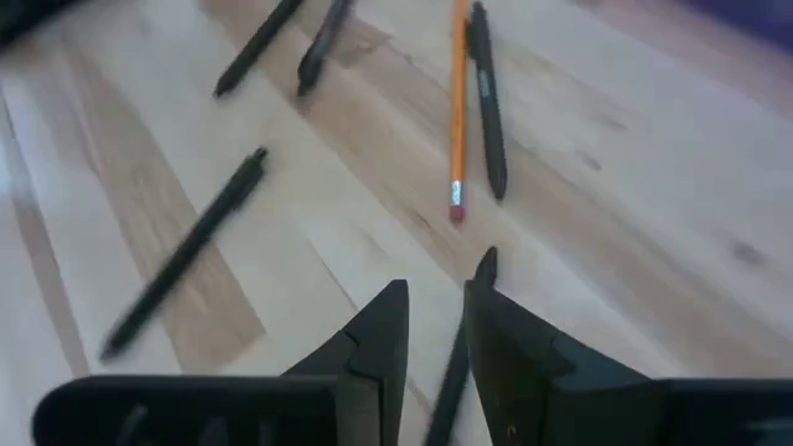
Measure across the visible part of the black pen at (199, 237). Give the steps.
Real size ≈ 14.3 cm
Edges: (105, 359), (266, 152)
Size in the image = √((266 - 105)² + (359 - 152)²) = 262 px
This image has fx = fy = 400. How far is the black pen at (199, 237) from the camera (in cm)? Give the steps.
Depth = focal length × real size / size in the image = 400 × 14.3 / 262 = 21.8 cm
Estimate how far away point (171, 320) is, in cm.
21.7
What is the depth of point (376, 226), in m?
0.215
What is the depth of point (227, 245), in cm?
23.0
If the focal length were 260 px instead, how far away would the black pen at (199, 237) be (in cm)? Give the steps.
Depth = focal length × real size / size in the image = 260 × 14.3 / 262 = 14.2 cm
